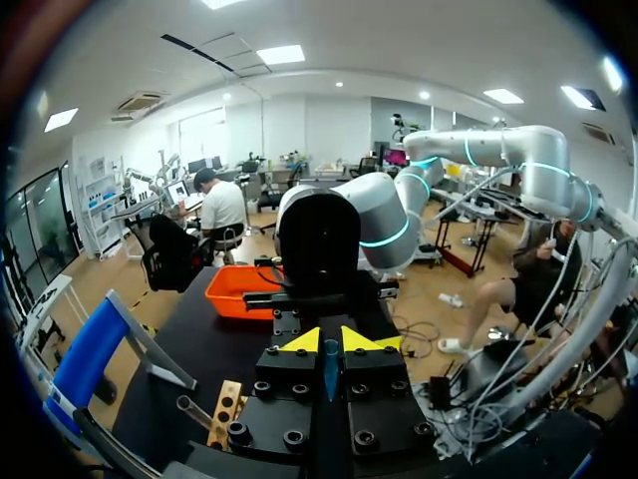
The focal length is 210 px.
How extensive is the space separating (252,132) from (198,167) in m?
1.712

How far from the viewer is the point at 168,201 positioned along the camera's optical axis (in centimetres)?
168.0

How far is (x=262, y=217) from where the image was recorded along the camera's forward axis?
3468 mm

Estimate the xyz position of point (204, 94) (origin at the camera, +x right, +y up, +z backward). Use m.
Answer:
(-2.313, 2.887, -2.608)

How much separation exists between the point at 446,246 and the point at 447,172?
2.848 m

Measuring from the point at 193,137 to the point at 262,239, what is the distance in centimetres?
421.4

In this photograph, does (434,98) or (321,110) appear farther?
(321,110)

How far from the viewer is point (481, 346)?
4.060ft

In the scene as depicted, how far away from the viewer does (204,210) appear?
150.5 centimetres

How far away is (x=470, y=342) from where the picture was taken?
3.711ft

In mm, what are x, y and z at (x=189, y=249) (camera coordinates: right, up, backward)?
(-879, 0, -1127)

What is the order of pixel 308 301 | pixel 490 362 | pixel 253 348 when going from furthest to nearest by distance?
pixel 490 362 → pixel 253 348 → pixel 308 301

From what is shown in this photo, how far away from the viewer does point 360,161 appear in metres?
4.787

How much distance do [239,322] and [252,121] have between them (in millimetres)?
5168

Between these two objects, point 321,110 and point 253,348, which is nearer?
point 253,348

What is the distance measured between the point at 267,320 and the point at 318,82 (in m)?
4.284

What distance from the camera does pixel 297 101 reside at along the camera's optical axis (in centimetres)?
402.1

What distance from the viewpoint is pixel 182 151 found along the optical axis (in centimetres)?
434.4

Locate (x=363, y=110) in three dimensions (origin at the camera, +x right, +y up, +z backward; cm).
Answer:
(80.6, 333.6, -422.7)

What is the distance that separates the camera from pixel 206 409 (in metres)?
0.292

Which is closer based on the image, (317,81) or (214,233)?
(214,233)

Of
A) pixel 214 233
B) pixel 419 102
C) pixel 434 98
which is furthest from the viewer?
pixel 419 102

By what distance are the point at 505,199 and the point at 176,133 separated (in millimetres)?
7640
